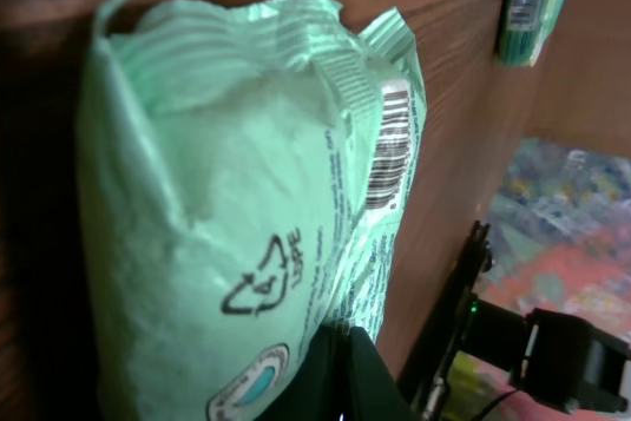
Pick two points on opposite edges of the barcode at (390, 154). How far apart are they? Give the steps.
True size ≈ 2.8 cm
Endpoints: (383, 206), (402, 82)
Size in pixels = sqrt((402 - 383)^2 + (206 - 82)^2) = 125 px
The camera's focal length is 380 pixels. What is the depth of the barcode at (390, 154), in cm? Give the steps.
Distance = focal length * true size / size in pixels = 380 * 2.8 / 125 = 8.5 cm
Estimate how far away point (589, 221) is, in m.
0.863
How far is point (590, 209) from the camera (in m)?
0.848
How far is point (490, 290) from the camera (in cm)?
112.9
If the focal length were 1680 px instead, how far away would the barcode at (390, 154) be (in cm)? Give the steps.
Distance = focal length * true size / size in pixels = 1680 * 2.8 / 125 = 37.6 cm
